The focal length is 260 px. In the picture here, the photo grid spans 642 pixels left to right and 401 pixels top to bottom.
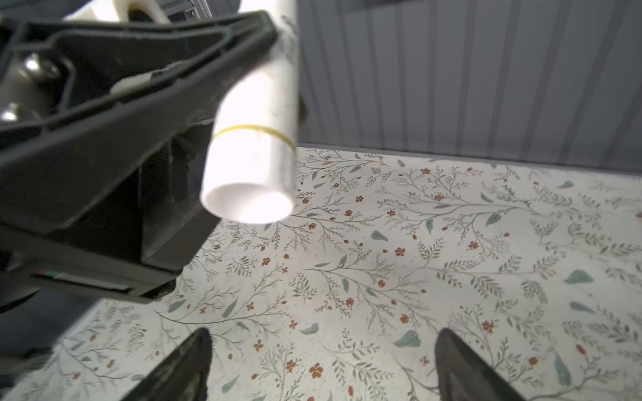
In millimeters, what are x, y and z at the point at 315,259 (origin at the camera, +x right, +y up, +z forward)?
(-10, -95, 453)

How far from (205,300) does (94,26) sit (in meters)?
0.451

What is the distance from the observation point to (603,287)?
0.312m

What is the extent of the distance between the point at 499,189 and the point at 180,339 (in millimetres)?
578

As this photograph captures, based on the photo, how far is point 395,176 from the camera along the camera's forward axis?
544 mm

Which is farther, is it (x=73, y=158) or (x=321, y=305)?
(x=321, y=305)

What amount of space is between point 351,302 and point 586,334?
0.268 meters

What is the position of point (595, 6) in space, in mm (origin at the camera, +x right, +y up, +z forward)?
(359, 238, 331)

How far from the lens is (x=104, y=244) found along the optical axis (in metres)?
0.080

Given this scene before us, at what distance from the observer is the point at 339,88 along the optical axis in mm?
606

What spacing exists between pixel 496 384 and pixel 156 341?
499 mm

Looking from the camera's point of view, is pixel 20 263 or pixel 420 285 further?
pixel 420 285

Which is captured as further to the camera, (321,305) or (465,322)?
(321,305)

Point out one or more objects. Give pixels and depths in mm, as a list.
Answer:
- white cylindrical tube (255,128): 67 mm

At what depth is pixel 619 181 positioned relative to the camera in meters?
0.399

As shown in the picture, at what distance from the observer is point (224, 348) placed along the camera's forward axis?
38.7 centimetres

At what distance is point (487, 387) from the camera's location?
69mm

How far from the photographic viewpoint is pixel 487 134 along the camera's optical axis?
0.505 meters
